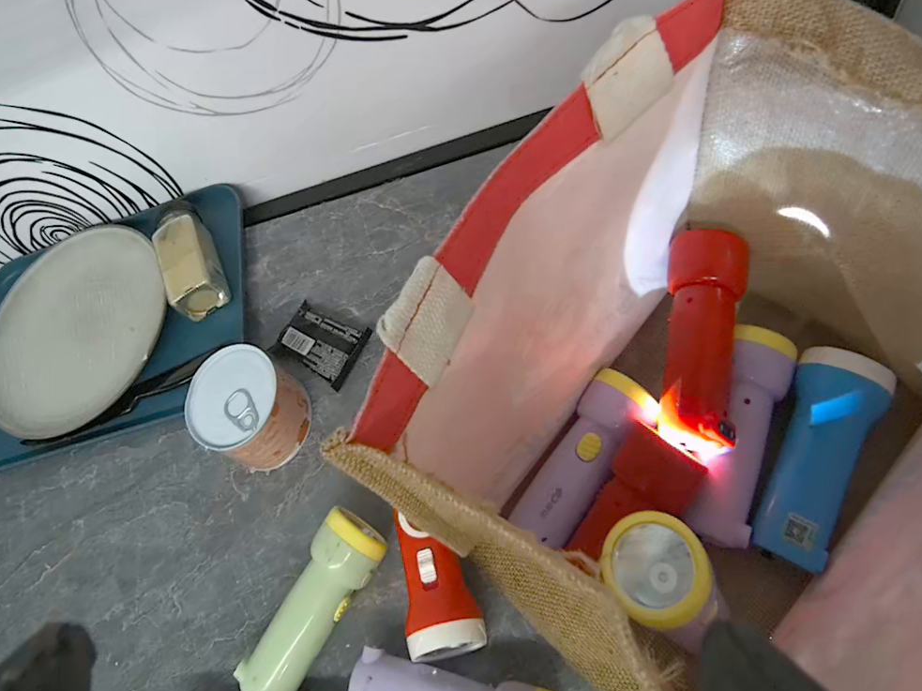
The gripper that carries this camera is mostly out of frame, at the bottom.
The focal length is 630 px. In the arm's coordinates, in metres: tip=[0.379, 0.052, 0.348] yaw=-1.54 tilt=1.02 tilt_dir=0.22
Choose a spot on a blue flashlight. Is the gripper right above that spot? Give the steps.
Blue flashlight: at (822, 457)
Spot straight below the gripper: (567, 683)
Offset right in the picture ≈ 0.153 m
Offset up in the picture ≈ 0.102 m
Picture right, in the arm's axes = (cos(yaw), sin(yaw)) = (cos(-1.54), sin(-1.54)) = (0.031, -1.000)
Picture up, in the arm's axes = (-sin(yaw), cos(yaw)) = (1.000, 0.031)
Move = offset right × picture right + offset up × picture up = 0.153 × (0.031, -1.000) + 0.102 × (1.000, 0.031) = (0.107, -0.150) m
New position = tip + move = (0.379, 0.052) + (0.107, -0.150) = (0.486, -0.098) m
Distance to move = √(0.107² + (-0.150)²) = 0.184 m
Lined up (within 0.02 m)? 0.184 ≥ 0.02, so no
